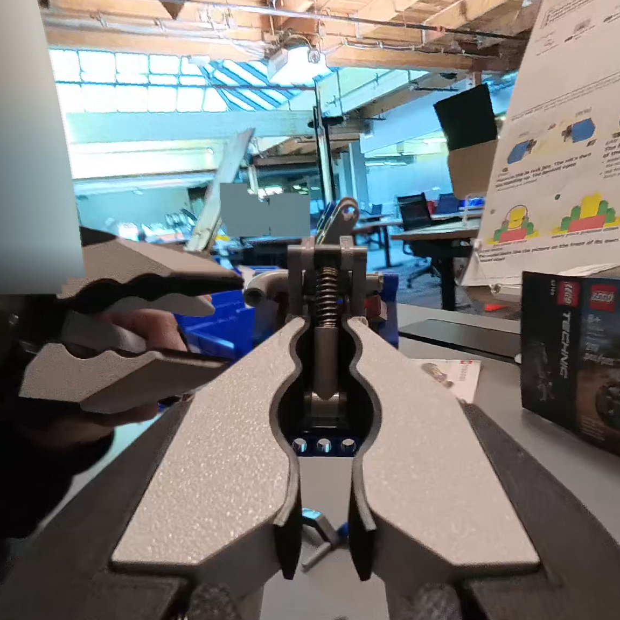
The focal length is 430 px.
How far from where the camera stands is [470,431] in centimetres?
8.4

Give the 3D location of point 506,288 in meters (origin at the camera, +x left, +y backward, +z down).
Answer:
(-0.223, -0.491, -0.019)

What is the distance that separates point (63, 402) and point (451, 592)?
0.17 m

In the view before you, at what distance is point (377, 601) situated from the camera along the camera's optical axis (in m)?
0.23

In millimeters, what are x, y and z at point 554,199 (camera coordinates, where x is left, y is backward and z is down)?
(-275, -498, -118)

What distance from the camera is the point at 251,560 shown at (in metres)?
0.07

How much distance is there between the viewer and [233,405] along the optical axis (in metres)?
0.09

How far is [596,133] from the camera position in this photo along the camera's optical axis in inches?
18.91

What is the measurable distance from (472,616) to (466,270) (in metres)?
0.56

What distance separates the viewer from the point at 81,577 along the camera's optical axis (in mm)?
58

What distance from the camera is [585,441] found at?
35.4 centimetres

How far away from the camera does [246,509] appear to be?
68mm

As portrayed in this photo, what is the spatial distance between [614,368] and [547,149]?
31.4cm

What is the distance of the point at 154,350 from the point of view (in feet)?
0.53

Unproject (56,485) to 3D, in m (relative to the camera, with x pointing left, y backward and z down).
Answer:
(0.171, -0.287, 0.121)
